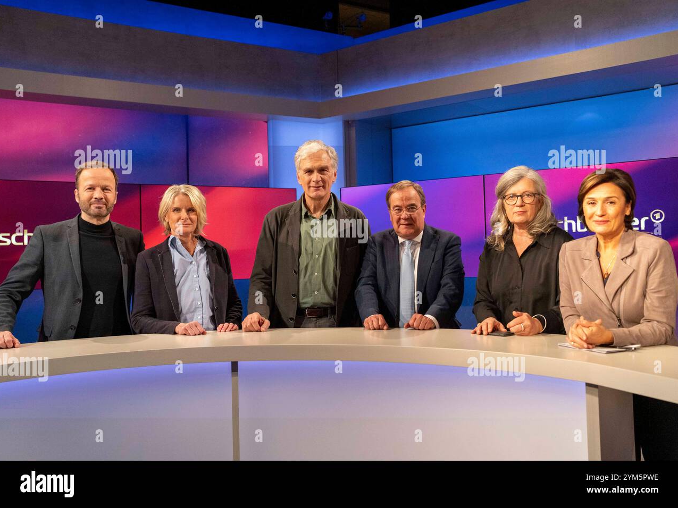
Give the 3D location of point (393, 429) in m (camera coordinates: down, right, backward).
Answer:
(0.57, 0.18, -2.06)

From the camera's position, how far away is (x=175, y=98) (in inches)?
219

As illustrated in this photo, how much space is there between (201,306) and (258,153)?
3950 millimetres

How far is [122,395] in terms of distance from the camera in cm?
215

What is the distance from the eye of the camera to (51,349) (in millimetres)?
2291

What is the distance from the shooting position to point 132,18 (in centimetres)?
562

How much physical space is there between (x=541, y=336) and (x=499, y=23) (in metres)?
3.92

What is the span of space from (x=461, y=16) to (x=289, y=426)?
4707 millimetres

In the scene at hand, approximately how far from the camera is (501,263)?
2668 millimetres

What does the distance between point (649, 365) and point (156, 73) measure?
5079 mm

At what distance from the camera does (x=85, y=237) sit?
286 cm

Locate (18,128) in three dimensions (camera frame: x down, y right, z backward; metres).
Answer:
(-1.08, -2.76, -5.43)

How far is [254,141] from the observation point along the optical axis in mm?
6571

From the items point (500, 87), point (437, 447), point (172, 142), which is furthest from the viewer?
point (172, 142)

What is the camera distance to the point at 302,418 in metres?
2.18

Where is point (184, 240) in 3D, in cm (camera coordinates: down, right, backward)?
(-6, -70, -288)

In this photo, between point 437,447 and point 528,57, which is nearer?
point 437,447

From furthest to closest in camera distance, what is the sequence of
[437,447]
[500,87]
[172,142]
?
[172,142] > [500,87] > [437,447]

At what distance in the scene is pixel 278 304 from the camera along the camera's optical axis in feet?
9.59

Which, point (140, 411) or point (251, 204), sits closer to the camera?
point (140, 411)

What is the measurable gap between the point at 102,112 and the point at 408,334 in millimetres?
4443

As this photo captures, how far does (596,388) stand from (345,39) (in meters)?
5.45

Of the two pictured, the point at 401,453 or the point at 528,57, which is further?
the point at 528,57
